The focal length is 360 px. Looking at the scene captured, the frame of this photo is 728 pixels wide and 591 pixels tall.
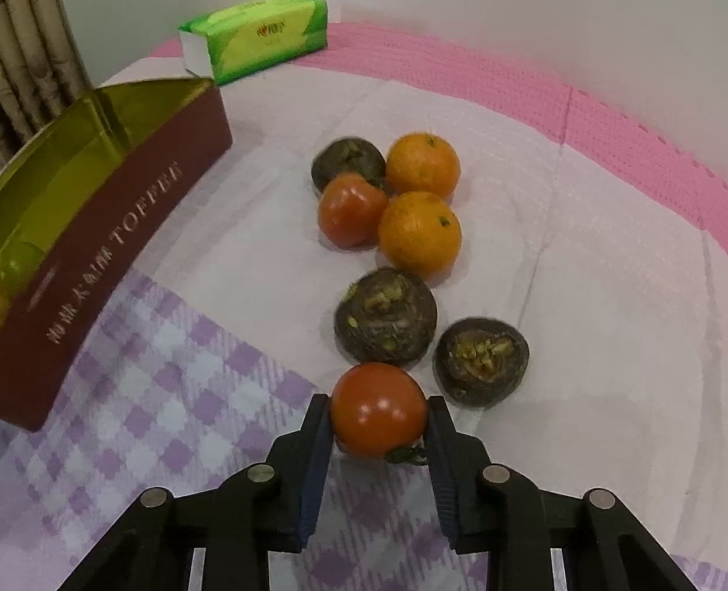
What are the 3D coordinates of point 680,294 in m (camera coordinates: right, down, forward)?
(0.201, -0.004, 0.163)

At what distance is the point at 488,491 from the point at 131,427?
0.14m

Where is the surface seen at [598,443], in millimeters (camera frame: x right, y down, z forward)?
(102, 63, 122)

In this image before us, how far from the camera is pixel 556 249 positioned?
0.581 ft

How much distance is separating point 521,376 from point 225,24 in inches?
13.82

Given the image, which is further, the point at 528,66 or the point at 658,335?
the point at 528,66

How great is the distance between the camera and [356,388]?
0.348 ft

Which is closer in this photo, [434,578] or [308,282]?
[434,578]

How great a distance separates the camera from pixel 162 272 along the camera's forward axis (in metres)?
0.17

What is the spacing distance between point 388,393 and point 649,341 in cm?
15.2

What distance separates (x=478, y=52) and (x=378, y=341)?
0.37 metres

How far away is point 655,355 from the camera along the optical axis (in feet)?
0.47

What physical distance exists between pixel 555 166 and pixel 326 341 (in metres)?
0.20

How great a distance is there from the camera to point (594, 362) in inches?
5.60

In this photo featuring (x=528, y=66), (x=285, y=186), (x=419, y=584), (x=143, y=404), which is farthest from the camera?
(x=528, y=66)

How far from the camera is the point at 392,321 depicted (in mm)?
130

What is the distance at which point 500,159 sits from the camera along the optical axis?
0.22 metres

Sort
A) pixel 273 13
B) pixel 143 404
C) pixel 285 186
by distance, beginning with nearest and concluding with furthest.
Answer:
pixel 143 404 < pixel 285 186 < pixel 273 13

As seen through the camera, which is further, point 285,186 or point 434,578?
point 285,186

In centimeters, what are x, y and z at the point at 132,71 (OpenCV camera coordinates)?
(-32.0, -31.2, 34.7)

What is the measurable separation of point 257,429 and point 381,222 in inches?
3.88

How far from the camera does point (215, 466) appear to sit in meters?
0.12

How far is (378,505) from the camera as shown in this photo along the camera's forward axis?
11.4 centimetres
